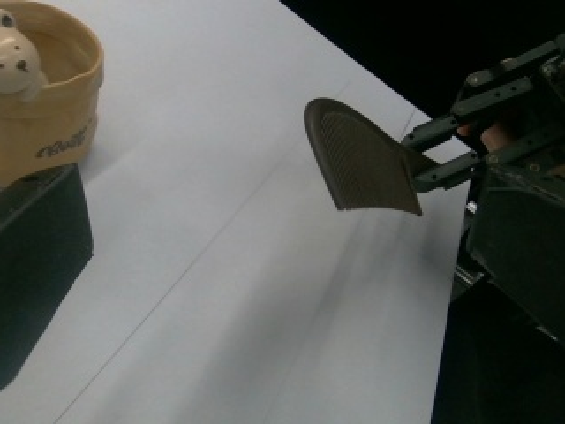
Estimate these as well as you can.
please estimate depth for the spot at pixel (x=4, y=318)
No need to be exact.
Approximately 6 cm
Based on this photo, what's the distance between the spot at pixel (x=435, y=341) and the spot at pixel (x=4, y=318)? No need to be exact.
Approximately 33 cm
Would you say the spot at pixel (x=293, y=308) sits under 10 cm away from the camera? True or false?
False
